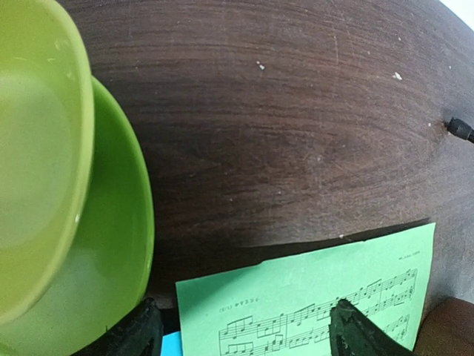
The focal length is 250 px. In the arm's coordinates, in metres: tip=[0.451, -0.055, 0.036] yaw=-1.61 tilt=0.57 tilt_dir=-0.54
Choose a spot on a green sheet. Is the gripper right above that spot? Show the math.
Green sheet: at (265, 309)
Going straight down, the gripper lands at: (232, 296)
Gap right in the picture: about 0.020 m
Gap up in the picture: about -0.012 m
Picture right, in the arm's axes = (cos(yaw), sin(yaw)) = (cos(-1.61), sin(-1.61)) = (-0.039, -0.999)
Picture up, in the arm's axes = (-sin(yaw), cos(yaw)) = (0.999, -0.039)
Move = gap right * picture right + gap up * picture up = 0.020 * (-0.039, -0.999) + (-0.012) * (0.999, -0.039) = (-0.013, -0.020) m
Goal = tip + move = (0.451, -0.055) + (-0.013, -0.020) = (0.438, -0.075) m
Length of the move = sqrt((-0.013)^2 + (-0.020)^2) = 0.024 m
Lined up (within 0.02 m)? 0.024 >= 0.02, so no
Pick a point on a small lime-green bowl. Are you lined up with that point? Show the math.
Small lime-green bowl: at (47, 101)
Going straight down, the gripper lands at: (232, 296)
Gap right in the picture: about -0.088 m
Gap up in the picture: about 0.088 m
Picture right, in the arm's axes = (cos(yaw), sin(yaw)) = (cos(-1.61), sin(-1.61)) = (-0.039, -0.999)
Picture up, in the arm's axes = (-sin(yaw), cos(yaw)) = (0.999, -0.039)
Move = gap right * picture right + gap up * picture up = -0.088 * (-0.039, -0.999) + 0.088 * (0.999, -0.039) = (0.091, 0.084) m
Goal = tip + move = (0.451, -0.055) + (0.091, 0.084) = (0.542, 0.029) m
Length of the move = sqrt(0.091^2 + 0.084^2) = 0.124 m
Lined up (within 0.02 m)? 0.124 >= 0.02, so no
